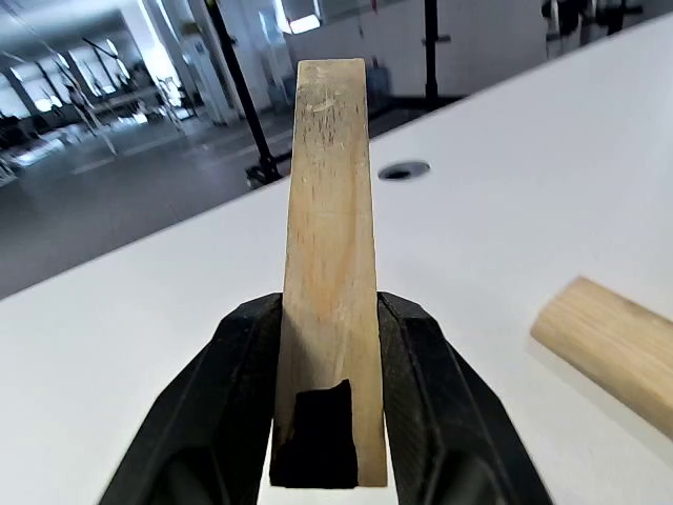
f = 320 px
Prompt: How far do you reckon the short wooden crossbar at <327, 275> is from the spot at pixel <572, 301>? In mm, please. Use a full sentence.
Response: distance from the short wooden crossbar at <327, 275> to the spot at pixel <572, 301> is roughly 129 mm

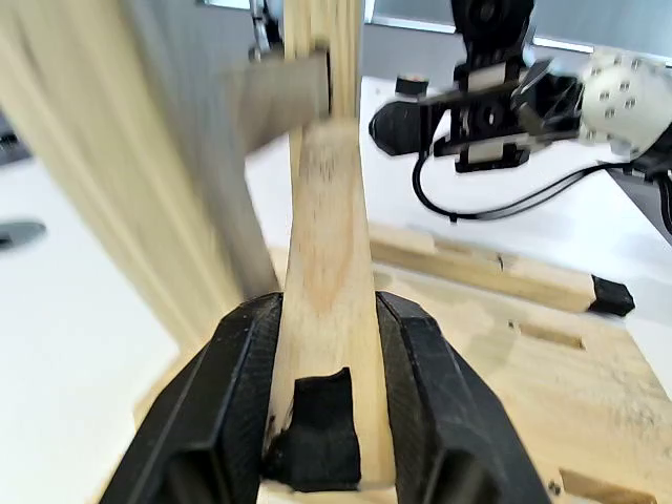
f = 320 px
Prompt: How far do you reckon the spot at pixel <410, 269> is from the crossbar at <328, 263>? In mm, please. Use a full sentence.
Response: distance from the spot at pixel <410, 269> to the crossbar at <328, 263> is roughly 167 mm

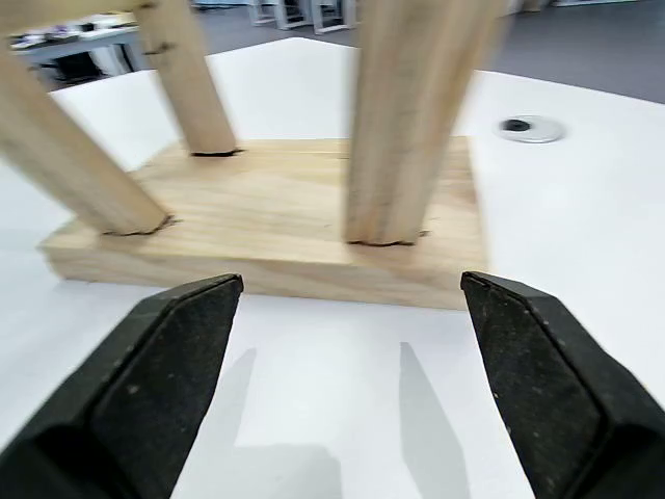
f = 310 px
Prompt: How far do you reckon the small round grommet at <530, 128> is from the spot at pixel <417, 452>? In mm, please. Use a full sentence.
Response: distance from the small round grommet at <530, 128> to the spot at pixel <417, 452> is roughly 291 mm

